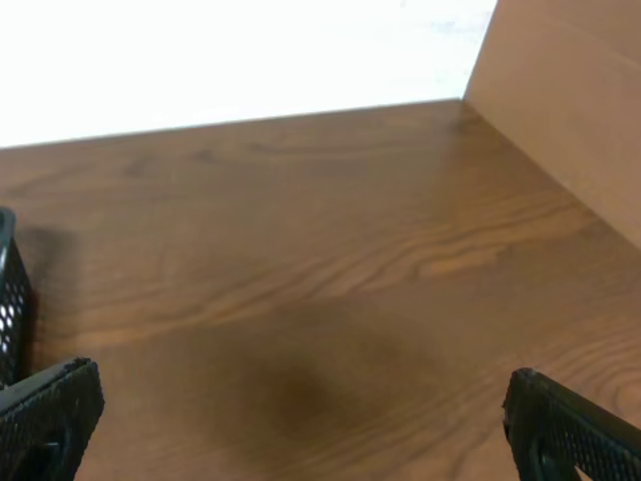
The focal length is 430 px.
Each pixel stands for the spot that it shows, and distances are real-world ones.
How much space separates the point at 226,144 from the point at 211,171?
6.5cm

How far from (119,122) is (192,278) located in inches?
11.29

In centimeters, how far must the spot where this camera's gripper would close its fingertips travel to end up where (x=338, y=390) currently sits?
27.8

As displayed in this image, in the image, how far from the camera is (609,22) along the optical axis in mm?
515

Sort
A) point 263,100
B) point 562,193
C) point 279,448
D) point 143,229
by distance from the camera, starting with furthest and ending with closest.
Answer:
1. point 263,100
2. point 562,193
3. point 143,229
4. point 279,448

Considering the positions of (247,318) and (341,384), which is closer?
(341,384)

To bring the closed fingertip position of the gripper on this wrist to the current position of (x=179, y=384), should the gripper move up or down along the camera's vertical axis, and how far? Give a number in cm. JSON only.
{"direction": "down", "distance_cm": 8.3}

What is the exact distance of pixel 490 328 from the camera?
41.7cm

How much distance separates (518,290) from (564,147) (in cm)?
25.6

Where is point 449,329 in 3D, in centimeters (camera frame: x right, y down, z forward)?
(12.0, 8.3, 41.2)

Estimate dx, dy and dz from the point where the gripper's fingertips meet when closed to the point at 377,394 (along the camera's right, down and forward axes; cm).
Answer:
(5.1, 9.2, 26.4)

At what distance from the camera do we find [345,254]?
0.469 metres

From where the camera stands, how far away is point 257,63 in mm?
591

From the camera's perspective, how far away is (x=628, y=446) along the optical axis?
0.065m

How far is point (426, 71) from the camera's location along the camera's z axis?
701mm

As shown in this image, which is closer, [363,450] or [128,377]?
[363,450]

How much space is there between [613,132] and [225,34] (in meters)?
0.492

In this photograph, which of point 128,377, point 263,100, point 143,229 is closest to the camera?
point 128,377

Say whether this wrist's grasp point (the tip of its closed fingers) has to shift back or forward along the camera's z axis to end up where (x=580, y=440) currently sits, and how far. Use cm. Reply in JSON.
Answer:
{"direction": "back", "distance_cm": 2.2}

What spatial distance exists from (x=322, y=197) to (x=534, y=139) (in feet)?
1.104

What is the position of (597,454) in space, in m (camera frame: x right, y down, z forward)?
(0.043, 0.034, 0.070)

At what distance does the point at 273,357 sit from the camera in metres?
0.374

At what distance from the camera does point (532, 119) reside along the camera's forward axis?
63.5 centimetres

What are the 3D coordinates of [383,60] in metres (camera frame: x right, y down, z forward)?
(0.096, -0.272, 0.660)

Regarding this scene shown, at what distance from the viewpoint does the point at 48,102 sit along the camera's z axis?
1.717ft

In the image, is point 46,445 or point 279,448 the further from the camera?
point 279,448

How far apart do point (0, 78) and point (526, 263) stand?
2.094 feet
